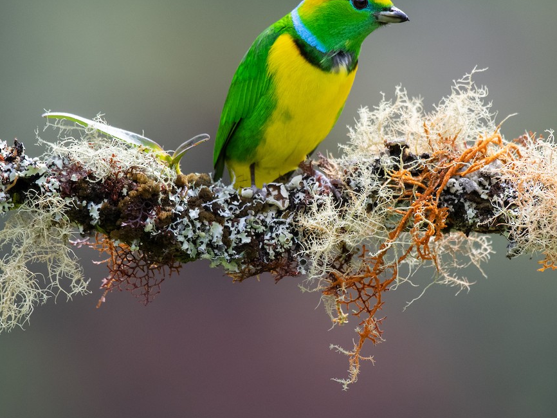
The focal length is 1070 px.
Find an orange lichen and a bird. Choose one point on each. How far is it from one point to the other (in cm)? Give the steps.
Orange lichen: pixel (413, 223), depth ≈ 38.6 cm
Bird: pixel (297, 81), depth ≈ 44.2 cm
Offset across the image ≈ 7.1 cm
Depth offset = 44.2 − 38.6 = 5.6 cm
Distance = √(offset across the image² + depth offset²) = √(7.1² + 5.6²) = 9.0 cm
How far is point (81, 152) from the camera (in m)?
0.374
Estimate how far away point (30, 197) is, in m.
0.371
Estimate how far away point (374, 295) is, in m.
0.392
